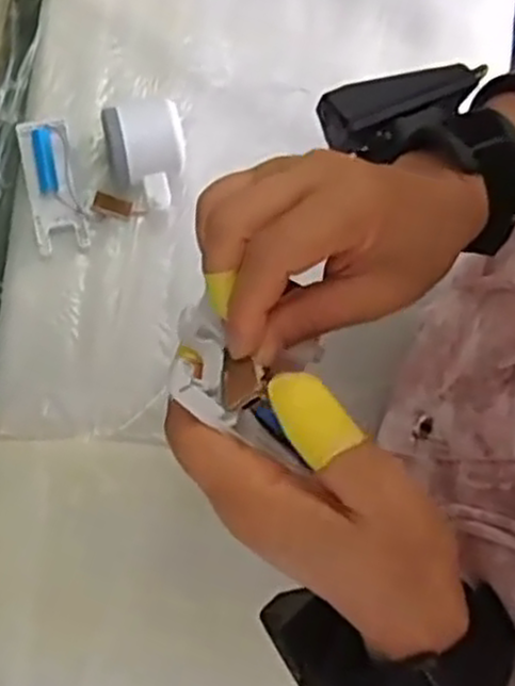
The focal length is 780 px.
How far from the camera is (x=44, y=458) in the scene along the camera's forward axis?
1.731ft

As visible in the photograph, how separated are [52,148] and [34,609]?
1.081 ft

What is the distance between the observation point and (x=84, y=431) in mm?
544

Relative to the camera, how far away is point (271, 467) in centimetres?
29.1

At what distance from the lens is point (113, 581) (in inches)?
20.80

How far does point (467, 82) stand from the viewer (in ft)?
1.229

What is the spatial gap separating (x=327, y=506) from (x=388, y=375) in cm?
27.1

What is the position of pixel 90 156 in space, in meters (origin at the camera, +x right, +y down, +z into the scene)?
(-0.133, -0.150, 0.598)

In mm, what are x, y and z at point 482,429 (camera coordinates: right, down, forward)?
(90, 34, 339)

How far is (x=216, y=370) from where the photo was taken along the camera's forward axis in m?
0.307

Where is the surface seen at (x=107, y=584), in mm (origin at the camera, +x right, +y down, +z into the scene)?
(-102, 161, 528)

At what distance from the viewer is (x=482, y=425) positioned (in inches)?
13.32

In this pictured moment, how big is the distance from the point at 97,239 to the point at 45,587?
248mm

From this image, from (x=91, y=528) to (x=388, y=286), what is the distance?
310 millimetres

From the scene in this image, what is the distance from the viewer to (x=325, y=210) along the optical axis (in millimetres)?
290

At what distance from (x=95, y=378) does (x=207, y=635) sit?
0.615ft

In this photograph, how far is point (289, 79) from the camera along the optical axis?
60.3 cm
